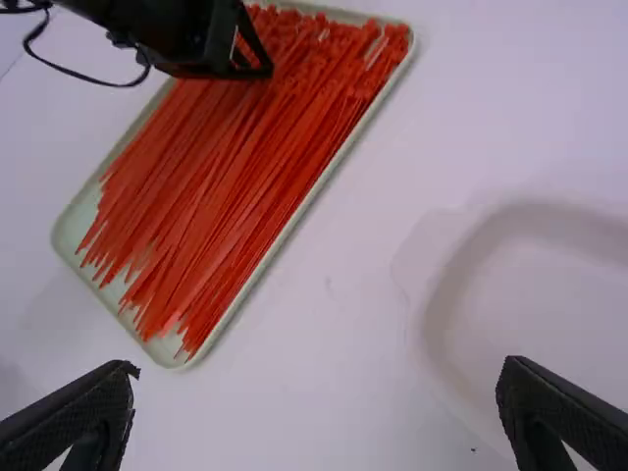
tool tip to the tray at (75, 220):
42.8 cm
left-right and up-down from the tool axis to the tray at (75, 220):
left 26.9 cm; down 9.3 cm
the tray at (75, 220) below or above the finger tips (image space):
above
